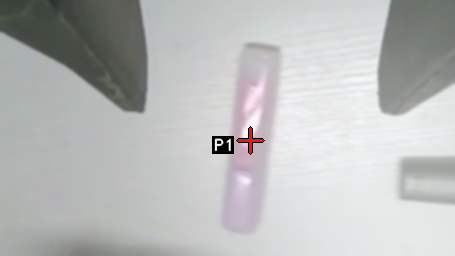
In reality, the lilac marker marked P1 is 0.9 inches wide.
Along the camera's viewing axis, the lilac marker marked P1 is 14.0 inches out.
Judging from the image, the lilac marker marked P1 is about 4.7 inches long.
